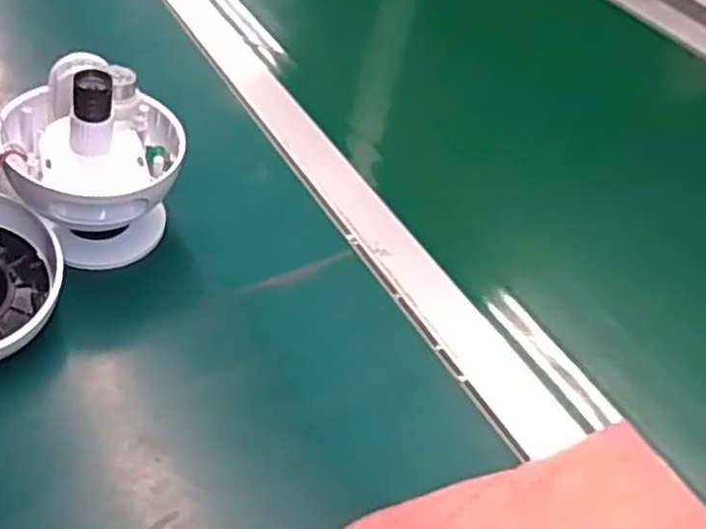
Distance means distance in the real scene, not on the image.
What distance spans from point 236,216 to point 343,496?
224mm

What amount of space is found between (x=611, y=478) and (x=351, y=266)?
0.20 metres

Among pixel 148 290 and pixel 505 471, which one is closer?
pixel 505 471

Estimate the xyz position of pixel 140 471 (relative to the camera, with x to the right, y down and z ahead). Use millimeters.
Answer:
(-114, 112, 371)

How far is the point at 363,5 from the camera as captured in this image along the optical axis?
4.178 feet

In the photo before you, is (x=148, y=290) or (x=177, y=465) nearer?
(x=177, y=465)

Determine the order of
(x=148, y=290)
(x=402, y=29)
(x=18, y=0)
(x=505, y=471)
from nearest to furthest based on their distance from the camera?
(x=505, y=471)
(x=148, y=290)
(x=18, y=0)
(x=402, y=29)

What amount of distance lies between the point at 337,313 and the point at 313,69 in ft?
3.08

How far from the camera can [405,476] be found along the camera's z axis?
406 millimetres

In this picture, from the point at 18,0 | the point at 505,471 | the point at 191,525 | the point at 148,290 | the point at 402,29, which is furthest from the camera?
the point at 402,29

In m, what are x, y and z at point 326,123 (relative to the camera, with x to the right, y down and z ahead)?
(-0.057, -0.247, 1.361)

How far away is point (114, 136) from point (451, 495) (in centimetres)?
29.7

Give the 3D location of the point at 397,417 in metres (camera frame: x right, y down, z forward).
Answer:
(0.023, 0.089, 0.432)

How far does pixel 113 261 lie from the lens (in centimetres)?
47.1

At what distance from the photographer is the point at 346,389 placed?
0.44 m

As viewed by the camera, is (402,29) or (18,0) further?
(402,29)

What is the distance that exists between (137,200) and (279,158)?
0.545 feet

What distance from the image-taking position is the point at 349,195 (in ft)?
1.85

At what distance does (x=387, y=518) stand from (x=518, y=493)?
0.07m

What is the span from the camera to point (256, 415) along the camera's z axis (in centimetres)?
41.9

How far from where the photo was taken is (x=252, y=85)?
639 millimetres

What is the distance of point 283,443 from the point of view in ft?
1.35

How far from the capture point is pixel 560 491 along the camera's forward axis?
404 mm
